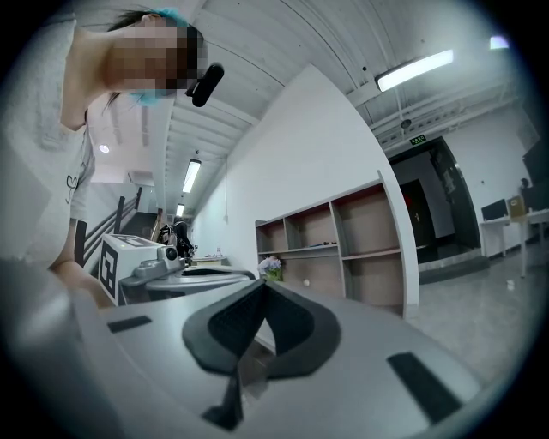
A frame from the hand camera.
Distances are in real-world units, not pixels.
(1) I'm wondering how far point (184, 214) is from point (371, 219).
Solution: 5215 millimetres
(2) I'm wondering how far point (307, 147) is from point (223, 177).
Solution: 1811 millimetres
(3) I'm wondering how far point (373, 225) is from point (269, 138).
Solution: 1286 millimetres
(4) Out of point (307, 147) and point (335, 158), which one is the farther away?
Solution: point (307, 147)
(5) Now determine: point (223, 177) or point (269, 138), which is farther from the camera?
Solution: point (223, 177)
